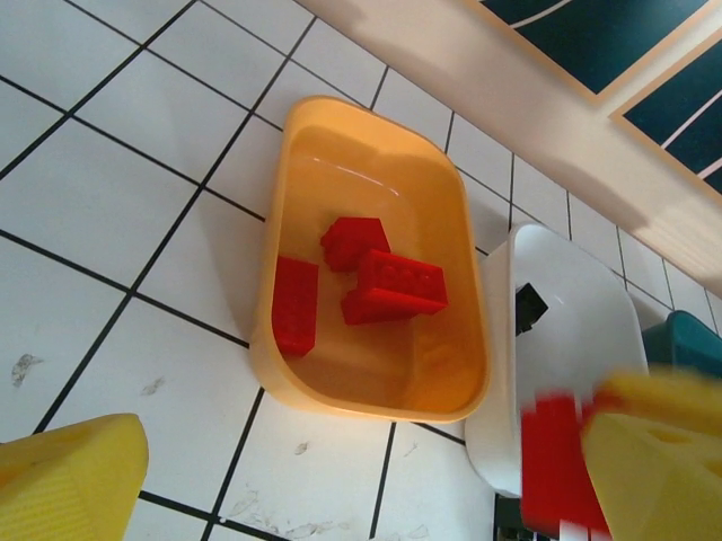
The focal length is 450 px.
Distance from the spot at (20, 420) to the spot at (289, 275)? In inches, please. approximately 6.5 in
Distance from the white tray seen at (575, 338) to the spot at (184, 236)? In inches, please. approximately 15.3 in
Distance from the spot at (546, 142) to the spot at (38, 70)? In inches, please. approximately 21.3 in
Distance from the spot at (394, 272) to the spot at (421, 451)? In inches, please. approximately 5.2 in
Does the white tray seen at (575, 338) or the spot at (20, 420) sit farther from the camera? the white tray seen at (575, 338)
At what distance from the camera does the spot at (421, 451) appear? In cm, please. approximately 32.4 cm
